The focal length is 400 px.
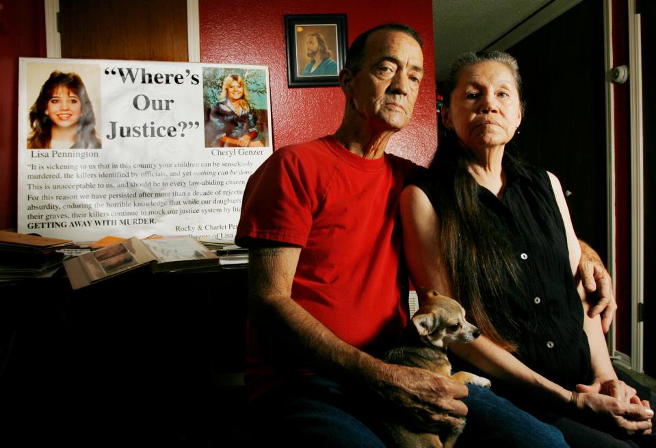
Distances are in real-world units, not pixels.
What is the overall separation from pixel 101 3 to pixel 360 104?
194 cm

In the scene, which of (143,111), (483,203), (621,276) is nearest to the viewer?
(483,203)

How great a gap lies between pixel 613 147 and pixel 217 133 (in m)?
2.92

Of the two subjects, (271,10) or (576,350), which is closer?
(576,350)

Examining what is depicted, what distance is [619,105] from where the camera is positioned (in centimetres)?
304

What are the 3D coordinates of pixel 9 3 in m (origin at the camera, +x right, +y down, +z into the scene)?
(-1.58, -1.09, 2.00)

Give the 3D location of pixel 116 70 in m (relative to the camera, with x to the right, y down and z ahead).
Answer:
(-1.15, -0.83, 2.19)

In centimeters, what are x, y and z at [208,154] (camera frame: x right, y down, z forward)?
(-68, -40, 230)

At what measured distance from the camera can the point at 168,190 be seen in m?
2.27

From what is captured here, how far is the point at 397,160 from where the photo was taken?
4.50ft

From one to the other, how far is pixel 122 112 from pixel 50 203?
0.60 metres

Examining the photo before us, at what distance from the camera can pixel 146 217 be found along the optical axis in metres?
2.25

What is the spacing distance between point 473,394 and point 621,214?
2.78 m

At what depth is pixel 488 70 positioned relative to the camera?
125 cm

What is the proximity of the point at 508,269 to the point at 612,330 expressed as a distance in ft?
8.69

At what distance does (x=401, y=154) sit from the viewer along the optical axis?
102 inches

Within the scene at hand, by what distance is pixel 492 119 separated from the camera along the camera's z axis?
1219 millimetres

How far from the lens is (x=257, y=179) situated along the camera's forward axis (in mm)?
1179

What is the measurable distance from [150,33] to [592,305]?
8.33ft

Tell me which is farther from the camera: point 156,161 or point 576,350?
point 156,161

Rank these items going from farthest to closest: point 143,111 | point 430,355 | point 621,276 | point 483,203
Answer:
point 621,276
point 143,111
point 483,203
point 430,355

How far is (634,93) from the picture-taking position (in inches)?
113

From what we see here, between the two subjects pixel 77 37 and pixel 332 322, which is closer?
pixel 332 322
